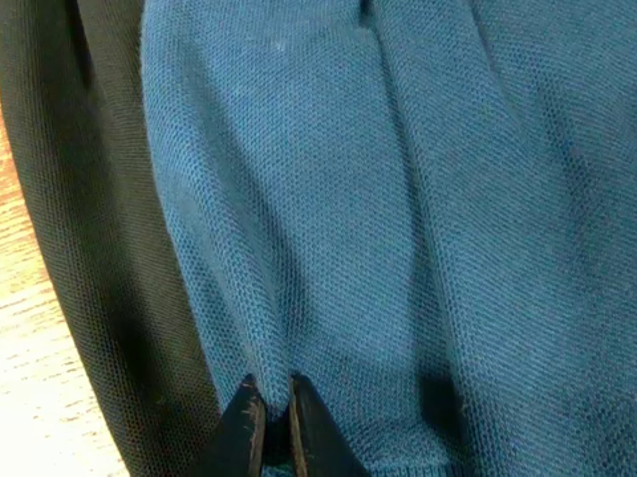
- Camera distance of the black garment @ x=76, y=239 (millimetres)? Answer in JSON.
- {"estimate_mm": 118}
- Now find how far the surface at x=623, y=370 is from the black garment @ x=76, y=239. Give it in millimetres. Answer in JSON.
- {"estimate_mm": 151}
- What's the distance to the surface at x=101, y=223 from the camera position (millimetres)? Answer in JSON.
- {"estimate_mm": 121}
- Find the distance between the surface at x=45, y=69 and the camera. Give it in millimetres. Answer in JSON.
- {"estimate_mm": 130}
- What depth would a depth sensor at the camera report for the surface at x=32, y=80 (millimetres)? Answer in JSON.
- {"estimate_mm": 128}
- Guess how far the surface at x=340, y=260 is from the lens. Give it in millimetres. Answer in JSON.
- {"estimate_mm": 116}
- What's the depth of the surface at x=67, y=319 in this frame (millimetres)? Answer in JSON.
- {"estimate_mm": 112}
